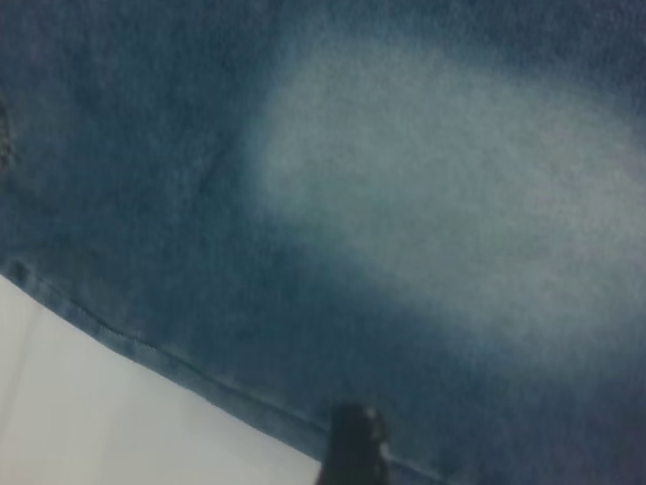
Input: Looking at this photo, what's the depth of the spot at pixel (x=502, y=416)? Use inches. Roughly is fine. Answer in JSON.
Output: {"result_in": 11}
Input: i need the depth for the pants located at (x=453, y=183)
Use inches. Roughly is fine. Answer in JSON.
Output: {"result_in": 12}
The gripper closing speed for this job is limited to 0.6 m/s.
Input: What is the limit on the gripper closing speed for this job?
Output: 0.6 m/s
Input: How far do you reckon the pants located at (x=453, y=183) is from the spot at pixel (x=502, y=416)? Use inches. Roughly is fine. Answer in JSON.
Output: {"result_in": 3}
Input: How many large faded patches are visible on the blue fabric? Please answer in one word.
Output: One
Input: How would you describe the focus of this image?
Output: The image is somewhat soft and blurry, with little fine detail.
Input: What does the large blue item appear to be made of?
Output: Denim fabric
